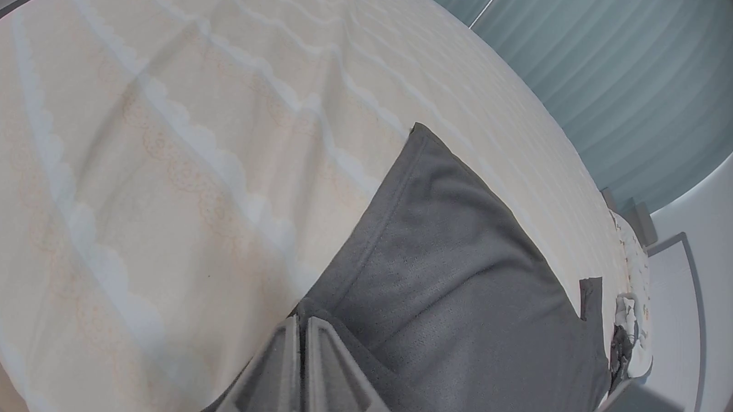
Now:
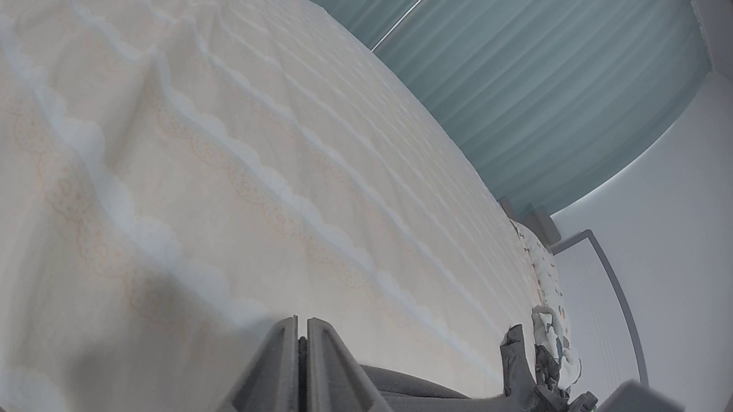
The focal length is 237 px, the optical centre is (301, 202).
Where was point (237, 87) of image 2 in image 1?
[382, 44]
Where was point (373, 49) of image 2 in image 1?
[472, 26]
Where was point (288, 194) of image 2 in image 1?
[422, 98]
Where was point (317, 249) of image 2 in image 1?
[441, 127]
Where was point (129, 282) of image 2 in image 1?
[358, 107]
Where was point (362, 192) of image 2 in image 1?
[465, 113]
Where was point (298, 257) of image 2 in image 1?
[431, 126]
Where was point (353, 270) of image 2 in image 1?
[462, 146]
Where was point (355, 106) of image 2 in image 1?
[457, 66]
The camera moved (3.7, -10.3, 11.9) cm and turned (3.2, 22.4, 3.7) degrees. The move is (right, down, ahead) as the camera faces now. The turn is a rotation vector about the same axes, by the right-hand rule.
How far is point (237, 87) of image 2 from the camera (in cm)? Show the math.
Match in image 1: (382, 44)
Lens distortion: too large to triangulate
Depth ≈ 18.9 cm
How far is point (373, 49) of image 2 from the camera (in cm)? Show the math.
Match in image 1: (472, 26)
Lens distortion: too large to triangulate
Depth ≈ 113.9 cm
